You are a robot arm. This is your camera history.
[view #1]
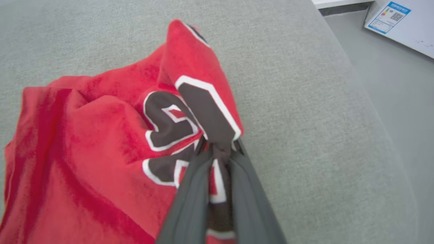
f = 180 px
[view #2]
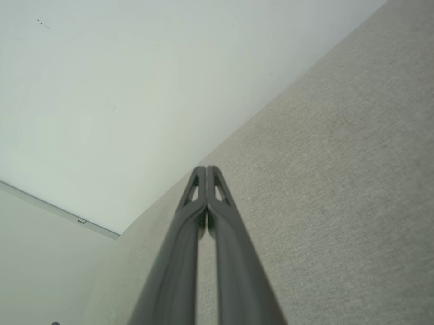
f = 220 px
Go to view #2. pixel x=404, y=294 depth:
6 inches
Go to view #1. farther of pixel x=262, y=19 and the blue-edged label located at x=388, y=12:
the blue-edged label located at x=388, y=12
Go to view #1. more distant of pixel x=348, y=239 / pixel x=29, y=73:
pixel x=29, y=73
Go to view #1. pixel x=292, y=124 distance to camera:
7 inches
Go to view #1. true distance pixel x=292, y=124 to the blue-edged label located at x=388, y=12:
27 inches
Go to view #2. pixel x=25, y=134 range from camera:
29 inches
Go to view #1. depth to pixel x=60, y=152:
7 inches
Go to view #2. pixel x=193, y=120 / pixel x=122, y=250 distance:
17 inches
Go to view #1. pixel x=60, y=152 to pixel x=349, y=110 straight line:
12 inches
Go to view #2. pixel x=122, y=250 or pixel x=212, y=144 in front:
pixel x=122, y=250
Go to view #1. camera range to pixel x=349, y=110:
7 inches
